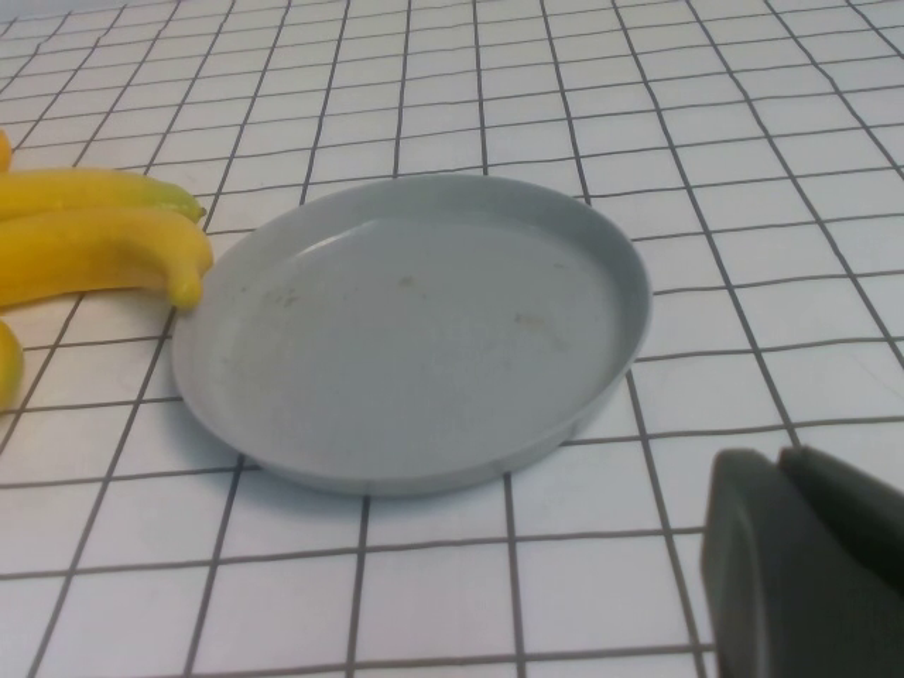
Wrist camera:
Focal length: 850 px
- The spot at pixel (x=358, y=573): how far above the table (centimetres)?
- 0.0cm
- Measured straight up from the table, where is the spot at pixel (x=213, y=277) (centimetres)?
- 2.0cm
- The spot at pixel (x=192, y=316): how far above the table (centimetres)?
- 1.8cm
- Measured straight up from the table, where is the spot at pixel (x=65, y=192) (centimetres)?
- 3.5cm
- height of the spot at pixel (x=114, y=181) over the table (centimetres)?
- 3.4cm
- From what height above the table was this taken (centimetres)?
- 22.7cm
